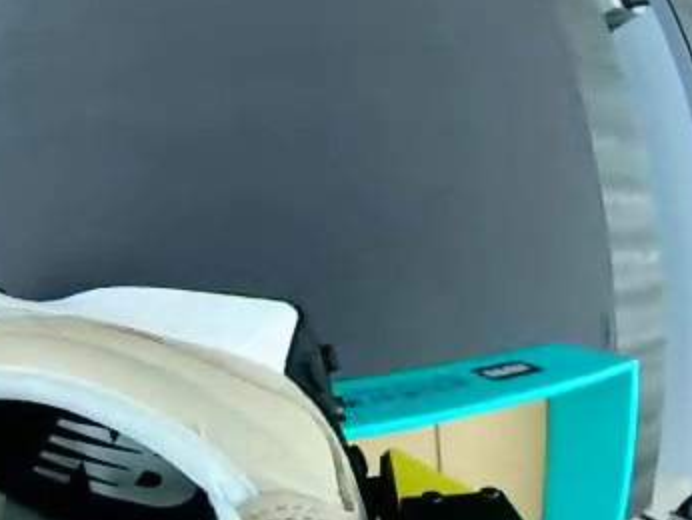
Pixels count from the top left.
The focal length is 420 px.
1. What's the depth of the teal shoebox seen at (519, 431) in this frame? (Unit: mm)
421 mm
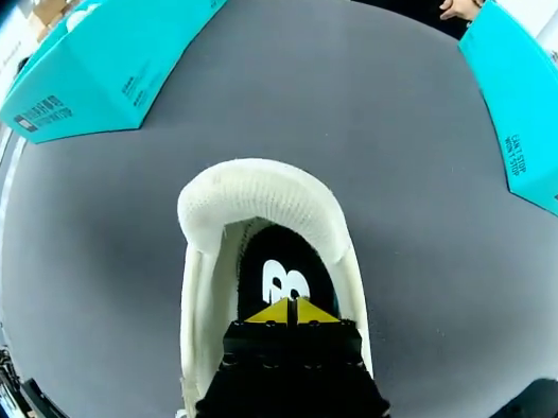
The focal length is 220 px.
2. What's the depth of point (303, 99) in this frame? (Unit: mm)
190 mm
